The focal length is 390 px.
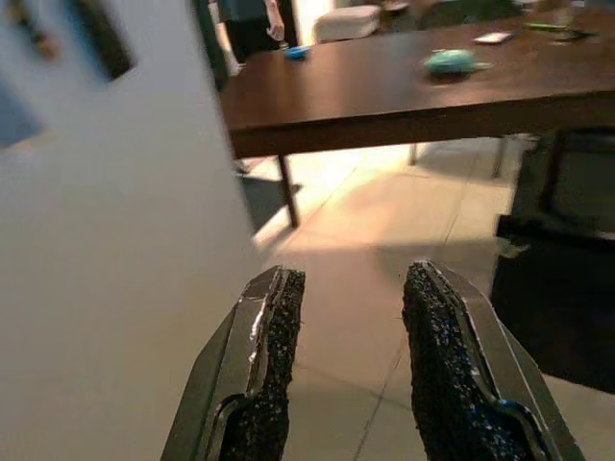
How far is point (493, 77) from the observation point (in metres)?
0.796

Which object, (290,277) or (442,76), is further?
(442,76)

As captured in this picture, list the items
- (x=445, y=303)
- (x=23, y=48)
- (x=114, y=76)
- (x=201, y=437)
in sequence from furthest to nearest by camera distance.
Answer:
(x=114, y=76) > (x=23, y=48) > (x=445, y=303) > (x=201, y=437)

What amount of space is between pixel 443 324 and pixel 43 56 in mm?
466

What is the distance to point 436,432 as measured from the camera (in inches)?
3.08

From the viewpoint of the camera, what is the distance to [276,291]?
91 mm

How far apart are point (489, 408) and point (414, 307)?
35mm

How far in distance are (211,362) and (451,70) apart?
90.8 cm

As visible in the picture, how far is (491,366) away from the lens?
0.223ft

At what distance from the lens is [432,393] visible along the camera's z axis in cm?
8.0

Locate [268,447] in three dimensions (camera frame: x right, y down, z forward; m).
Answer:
(-0.008, 0.040, 0.071)

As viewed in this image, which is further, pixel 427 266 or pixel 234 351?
pixel 427 266

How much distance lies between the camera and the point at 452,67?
2.745 feet

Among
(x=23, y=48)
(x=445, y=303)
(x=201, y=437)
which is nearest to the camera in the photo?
(x=201, y=437)

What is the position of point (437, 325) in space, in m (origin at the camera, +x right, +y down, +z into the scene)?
(0.027, 0.020, 0.082)

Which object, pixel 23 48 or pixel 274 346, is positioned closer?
pixel 274 346

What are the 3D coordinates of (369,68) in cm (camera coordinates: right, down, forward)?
(13.7, -37.7, 91.2)

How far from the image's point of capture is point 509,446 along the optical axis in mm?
61

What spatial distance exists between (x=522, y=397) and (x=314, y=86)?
0.893m

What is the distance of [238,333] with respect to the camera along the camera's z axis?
0.255ft

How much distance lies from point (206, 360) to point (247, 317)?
1.2cm

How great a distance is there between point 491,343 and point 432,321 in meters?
0.014

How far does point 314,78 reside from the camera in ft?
3.036
